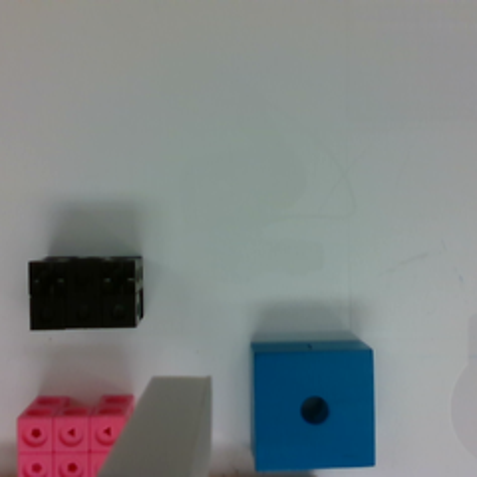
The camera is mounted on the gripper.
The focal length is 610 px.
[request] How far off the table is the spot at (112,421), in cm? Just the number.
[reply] 3.8
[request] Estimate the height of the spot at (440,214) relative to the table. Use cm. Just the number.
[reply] 0.0
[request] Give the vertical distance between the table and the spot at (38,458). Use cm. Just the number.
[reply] 3.6
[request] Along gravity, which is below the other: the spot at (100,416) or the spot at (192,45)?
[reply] spot at (192,45)
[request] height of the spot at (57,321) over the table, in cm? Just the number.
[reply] 3.6
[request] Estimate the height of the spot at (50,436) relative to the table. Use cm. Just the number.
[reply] 3.7
